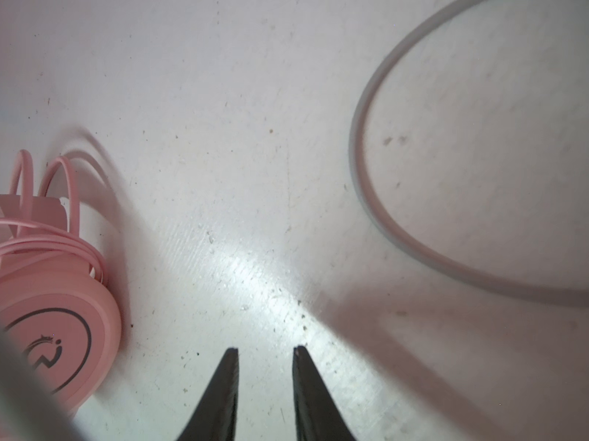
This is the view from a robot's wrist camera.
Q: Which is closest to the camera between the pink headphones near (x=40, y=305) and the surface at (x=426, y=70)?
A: The surface at (x=426, y=70)
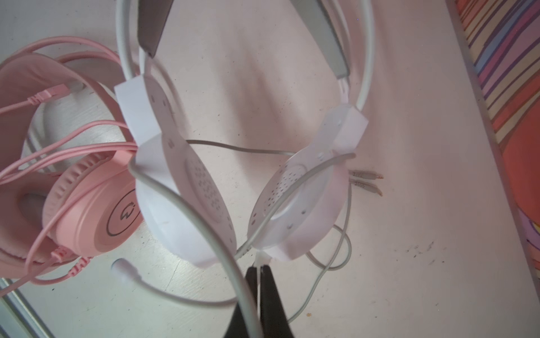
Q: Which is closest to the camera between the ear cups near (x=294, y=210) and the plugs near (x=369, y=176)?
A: The ear cups
